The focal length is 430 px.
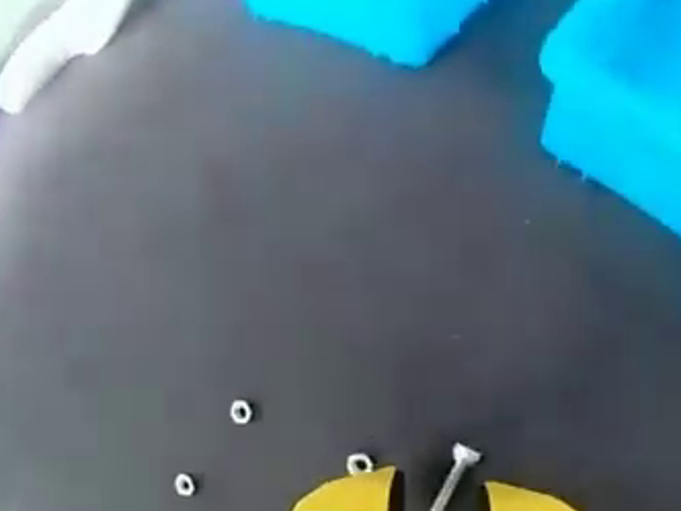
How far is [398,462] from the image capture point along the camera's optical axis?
12.4 cm

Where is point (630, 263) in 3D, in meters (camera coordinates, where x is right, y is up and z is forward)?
(0.095, -0.002, 0.121)

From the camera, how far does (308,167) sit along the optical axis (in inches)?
6.34

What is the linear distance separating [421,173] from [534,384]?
0.08 meters

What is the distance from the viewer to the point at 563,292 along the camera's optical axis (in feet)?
0.41

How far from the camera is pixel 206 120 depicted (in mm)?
183

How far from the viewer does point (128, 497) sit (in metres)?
0.14

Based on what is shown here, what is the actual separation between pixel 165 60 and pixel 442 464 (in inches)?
9.00

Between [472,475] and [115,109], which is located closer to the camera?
[472,475]

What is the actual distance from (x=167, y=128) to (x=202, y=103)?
0.79 inches

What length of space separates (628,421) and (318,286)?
112 mm

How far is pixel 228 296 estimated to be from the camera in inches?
6.09

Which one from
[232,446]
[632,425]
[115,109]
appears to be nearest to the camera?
[632,425]

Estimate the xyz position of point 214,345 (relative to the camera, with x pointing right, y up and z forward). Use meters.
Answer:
(-0.047, -0.031, 0.151)

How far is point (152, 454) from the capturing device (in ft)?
0.48

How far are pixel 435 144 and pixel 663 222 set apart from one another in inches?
3.45

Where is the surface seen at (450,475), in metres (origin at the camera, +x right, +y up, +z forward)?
(0.031, -0.067, 0.118)

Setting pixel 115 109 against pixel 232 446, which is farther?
pixel 115 109

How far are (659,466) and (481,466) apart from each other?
0.06 meters

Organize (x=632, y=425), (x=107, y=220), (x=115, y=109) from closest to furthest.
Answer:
1. (x=632, y=425)
2. (x=107, y=220)
3. (x=115, y=109)

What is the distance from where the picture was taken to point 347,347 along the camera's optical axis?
0.14 metres

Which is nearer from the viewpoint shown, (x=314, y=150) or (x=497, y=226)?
(x=497, y=226)

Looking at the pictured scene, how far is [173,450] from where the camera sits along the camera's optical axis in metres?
0.14
